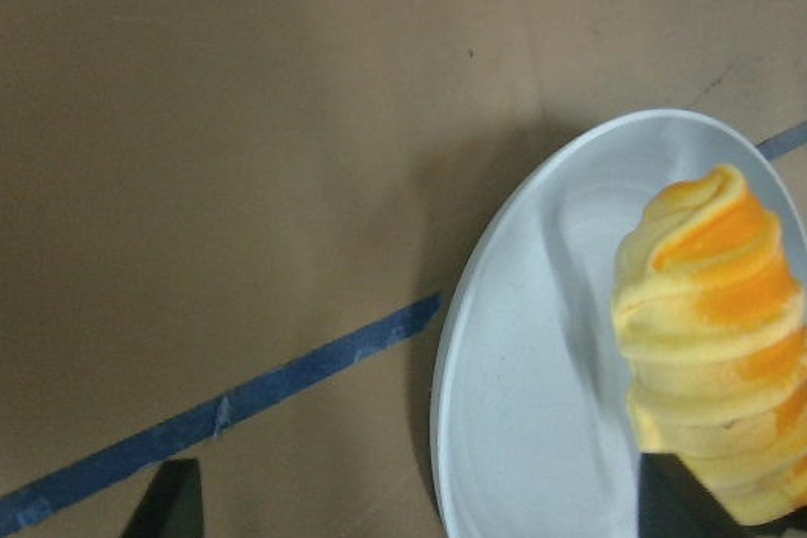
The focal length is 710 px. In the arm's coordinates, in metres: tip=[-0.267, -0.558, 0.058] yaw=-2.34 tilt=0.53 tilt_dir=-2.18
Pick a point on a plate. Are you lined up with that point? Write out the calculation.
Plate: at (533, 449)
Spot straight below the gripper: (300, 405)
Error right in the image: about 0.091 m
Error up in the image: about -0.030 m
Image right, in the arm's axes = (cos(yaw), sin(yaw)) = (cos(-2.34), sin(-2.34)) = (-0.696, -0.718)
Image up, in the arm's axes = (-sin(yaw), cos(yaw)) = (0.718, -0.696)
Move = error right * image right + error up * image up = 0.091 * (-0.696, -0.718) + (-0.030) * (0.718, -0.696) = (-0.085, -0.044) m
Target = tip + move = (-0.267, -0.558) + (-0.085, -0.044) = (-0.352, -0.602) m
Length of the move = sqrt((-0.085)^2 + (-0.044)^2) = 0.096 m
Lined up (within 0.02 m)? 0.096 >= 0.02, so no
